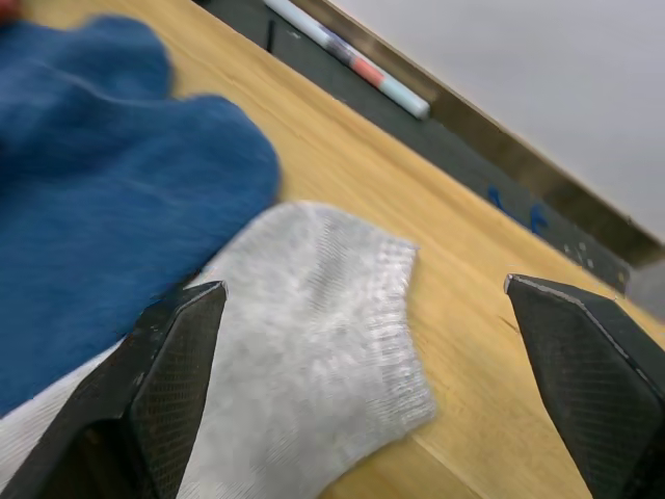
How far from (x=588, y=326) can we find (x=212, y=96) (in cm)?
20.8

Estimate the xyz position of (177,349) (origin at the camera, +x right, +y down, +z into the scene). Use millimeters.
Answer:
(-28, 19, 73)

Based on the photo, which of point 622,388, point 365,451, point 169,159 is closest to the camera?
point 622,388

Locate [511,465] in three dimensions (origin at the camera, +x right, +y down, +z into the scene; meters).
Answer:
(0.070, 0.086, 0.158)

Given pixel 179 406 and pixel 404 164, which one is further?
pixel 404 164

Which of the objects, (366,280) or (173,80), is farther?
(173,80)

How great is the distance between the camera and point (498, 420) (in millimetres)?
165

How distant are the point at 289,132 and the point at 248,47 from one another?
0.253 ft

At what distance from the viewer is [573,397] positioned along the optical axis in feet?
0.245

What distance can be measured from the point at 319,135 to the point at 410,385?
148mm

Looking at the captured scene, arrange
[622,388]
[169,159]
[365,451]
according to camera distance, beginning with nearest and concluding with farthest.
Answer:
[622,388] < [365,451] < [169,159]

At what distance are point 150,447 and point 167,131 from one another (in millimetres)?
182

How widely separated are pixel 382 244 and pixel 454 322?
49 mm

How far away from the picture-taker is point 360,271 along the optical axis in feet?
0.568

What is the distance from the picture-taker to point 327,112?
24.4 cm

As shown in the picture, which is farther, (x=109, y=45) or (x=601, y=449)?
(x=109, y=45)

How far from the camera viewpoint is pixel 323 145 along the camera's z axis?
9.10 inches

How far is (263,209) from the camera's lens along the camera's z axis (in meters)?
0.192

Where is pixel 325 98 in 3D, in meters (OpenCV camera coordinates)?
(-0.004, -0.090, 0.249)

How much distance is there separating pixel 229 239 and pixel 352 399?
8.8 cm

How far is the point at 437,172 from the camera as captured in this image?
234mm

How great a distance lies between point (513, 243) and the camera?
21.8cm

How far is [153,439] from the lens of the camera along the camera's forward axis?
2.47 inches
